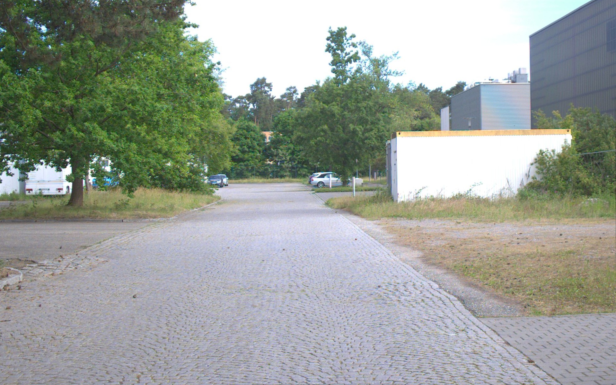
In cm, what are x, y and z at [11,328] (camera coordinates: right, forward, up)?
(-302, 1120, -137)

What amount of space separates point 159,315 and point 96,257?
8.26m

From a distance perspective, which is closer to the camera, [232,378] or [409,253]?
[232,378]

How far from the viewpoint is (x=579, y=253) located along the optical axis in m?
19.0

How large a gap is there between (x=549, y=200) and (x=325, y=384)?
1139 inches

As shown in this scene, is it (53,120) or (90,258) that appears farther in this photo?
(53,120)

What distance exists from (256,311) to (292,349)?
8.76 ft

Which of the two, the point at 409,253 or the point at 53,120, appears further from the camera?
the point at 53,120

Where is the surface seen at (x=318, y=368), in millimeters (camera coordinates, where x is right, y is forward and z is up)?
(82, 8428, -1341)

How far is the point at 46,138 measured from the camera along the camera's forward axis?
3882 cm

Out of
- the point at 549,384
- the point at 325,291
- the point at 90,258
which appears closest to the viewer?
the point at 549,384

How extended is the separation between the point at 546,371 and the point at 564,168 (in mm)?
30332

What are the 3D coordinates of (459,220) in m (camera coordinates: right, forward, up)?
(4.25, 30.83, -0.78)

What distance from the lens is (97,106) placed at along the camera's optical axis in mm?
36484

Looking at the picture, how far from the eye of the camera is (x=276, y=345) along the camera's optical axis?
9.68 m

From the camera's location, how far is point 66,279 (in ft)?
54.4

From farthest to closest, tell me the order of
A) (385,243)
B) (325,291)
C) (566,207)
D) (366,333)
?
(566,207) > (385,243) > (325,291) > (366,333)

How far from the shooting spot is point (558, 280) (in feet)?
49.2

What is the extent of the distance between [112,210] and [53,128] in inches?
246

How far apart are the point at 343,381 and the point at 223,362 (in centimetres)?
124

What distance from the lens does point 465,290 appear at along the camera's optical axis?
538 inches

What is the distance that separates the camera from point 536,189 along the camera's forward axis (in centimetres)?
3686

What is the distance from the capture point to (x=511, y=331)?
34.1 feet
